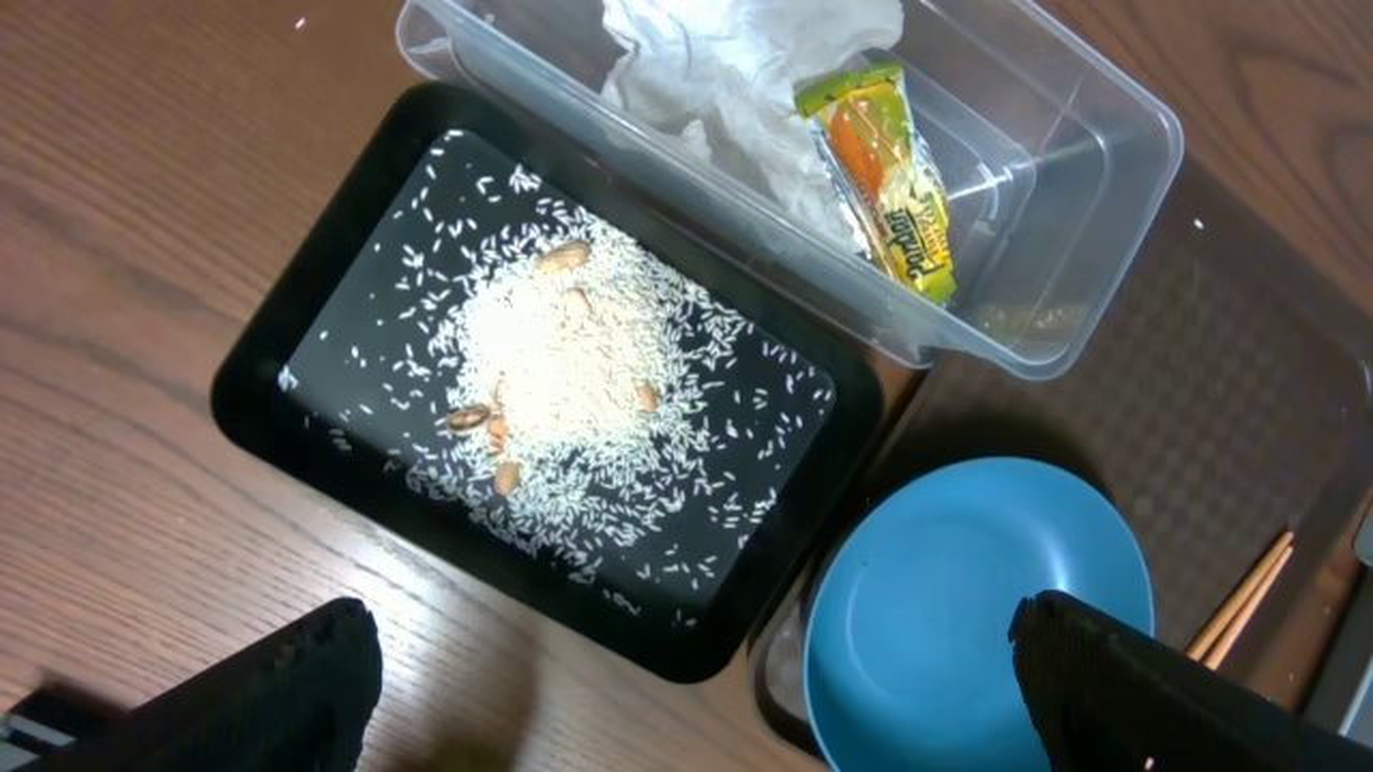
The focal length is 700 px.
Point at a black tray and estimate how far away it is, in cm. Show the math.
Position in the image: (264, 419)
Edges: (307, 236), (816, 532)
Apparent size = sqrt((816 - 307)^2 + (532 - 236)^2) = 589 px
Actual size: about 29.8 cm
Distance = focal length * actual size / apparent size = 700 * 29.8 / 589 = 35.4 cm
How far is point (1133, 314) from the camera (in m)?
0.418
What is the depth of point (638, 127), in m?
0.271
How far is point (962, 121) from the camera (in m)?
0.380
